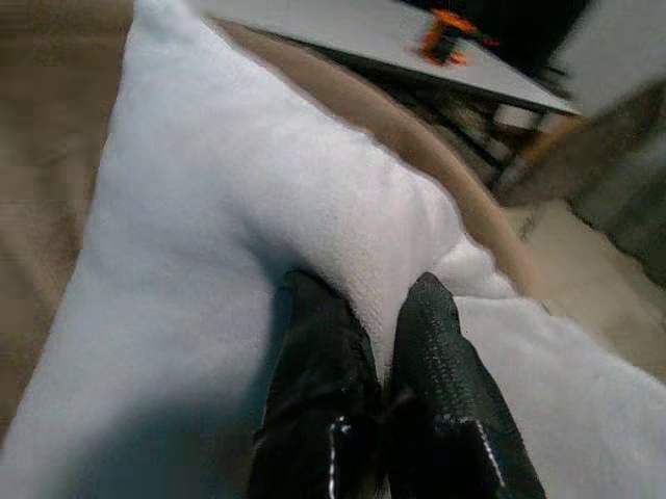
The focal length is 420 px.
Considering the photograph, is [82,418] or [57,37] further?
[57,37]

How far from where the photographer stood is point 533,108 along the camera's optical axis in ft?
3.243

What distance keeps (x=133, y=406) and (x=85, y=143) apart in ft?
1.130

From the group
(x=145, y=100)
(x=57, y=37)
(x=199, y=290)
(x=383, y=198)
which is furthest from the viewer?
(x=57, y=37)

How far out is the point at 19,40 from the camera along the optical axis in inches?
13.45

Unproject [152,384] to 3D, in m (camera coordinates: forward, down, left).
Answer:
(0.104, 0.033, 0.044)

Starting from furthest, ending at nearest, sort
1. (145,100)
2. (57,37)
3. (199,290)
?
1. (57,37)
2. (145,100)
3. (199,290)

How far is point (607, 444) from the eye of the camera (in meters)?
0.091

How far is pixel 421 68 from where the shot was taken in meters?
0.790

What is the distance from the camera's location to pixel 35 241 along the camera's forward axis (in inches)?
14.24

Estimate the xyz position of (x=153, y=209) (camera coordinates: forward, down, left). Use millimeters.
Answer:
(113, -10, 47)

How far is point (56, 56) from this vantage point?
14.06 inches

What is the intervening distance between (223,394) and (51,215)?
350mm

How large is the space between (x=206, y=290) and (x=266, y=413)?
0.050m

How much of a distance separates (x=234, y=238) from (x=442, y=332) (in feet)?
0.178

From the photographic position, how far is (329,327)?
6.5 cm

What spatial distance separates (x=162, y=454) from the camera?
9.9cm

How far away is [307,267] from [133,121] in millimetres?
83

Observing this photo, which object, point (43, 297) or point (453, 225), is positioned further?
point (43, 297)

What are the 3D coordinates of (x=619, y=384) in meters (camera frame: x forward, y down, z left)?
(0.102, 0.033, -0.069)

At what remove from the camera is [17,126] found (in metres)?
0.336
